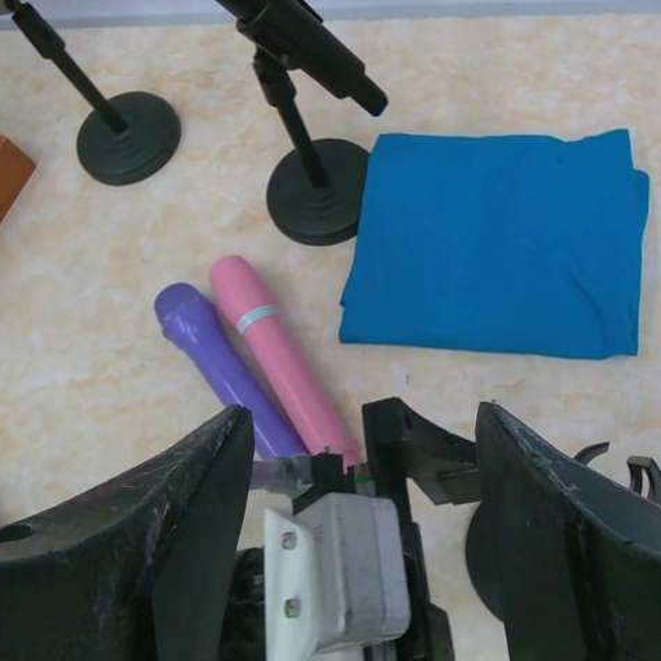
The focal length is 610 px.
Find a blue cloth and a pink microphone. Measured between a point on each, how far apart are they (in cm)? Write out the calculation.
Blue cloth: pixel (496, 268), depth ≈ 50.7 cm
Pink microphone: pixel (245, 300), depth ≈ 50.7 cm
Offset in the image plane ≈ 21.1 cm
Depth offset = 50.7 - 50.7 = 0.0 cm
Distance = √(offset in the image plane² + depth offset²) = √(21.1² + 0.0²) = 21.1 cm
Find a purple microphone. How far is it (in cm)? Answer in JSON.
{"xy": [192, 328], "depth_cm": 50.4}
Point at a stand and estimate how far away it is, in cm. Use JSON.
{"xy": [315, 184], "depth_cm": 55.7}
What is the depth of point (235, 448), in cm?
12.7
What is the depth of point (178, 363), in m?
0.542
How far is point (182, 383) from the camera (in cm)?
53.4
